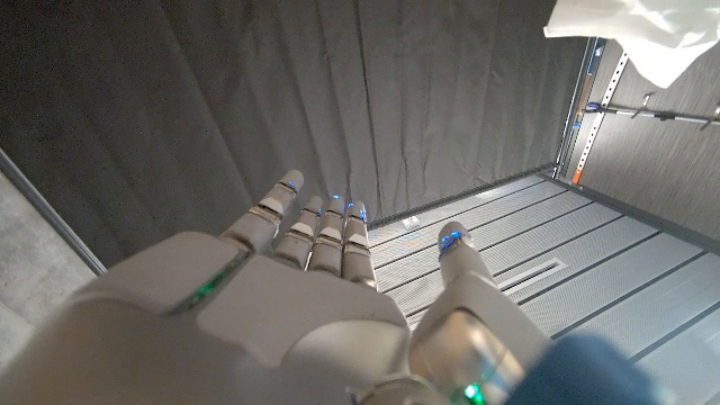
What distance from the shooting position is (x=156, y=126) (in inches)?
21.07

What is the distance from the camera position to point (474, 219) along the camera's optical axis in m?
2.007

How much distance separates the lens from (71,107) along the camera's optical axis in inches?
18.92

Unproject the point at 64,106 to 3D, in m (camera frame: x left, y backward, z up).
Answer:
(0.566, -0.477, 0.184)

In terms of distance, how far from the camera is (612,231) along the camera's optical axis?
1736 mm

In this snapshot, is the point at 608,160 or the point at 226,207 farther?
the point at 608,160

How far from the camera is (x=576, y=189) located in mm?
2119

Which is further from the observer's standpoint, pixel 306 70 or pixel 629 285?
pixel 629 285

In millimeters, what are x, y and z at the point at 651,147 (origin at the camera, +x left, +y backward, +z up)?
(-1861, -1630, 380)

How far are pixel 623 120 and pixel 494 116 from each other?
1.651 meters

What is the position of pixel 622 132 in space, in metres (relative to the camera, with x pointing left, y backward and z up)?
(-1.795, -1.749, 0.509)

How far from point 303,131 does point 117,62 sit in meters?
0.358

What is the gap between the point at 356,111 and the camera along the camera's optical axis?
66.5 centimetres

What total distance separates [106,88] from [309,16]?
41.9 centimetres

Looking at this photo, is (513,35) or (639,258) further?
(639,258)

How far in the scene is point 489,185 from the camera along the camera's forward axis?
37.36 inches

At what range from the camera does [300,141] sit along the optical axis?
0.650m

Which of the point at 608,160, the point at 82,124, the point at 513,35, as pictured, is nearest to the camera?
the point at 82,124

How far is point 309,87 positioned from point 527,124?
751mm

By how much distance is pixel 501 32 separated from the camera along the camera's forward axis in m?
0.704

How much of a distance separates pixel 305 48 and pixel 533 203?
218.3cm

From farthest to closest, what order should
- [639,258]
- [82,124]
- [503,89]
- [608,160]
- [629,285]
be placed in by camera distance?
1. [608,160]
2. [639,258]
3. [629,285]
4. [503,89]
5. [82,124]

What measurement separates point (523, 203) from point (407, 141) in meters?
1.816
